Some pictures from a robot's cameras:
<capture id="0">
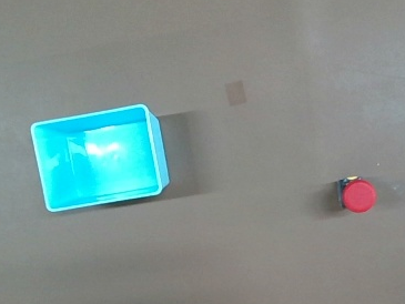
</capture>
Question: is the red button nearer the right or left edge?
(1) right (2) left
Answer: (1) right

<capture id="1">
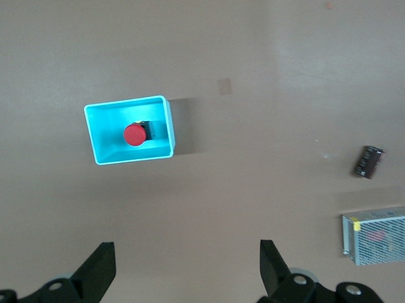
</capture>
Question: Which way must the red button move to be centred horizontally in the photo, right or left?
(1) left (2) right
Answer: (2) right

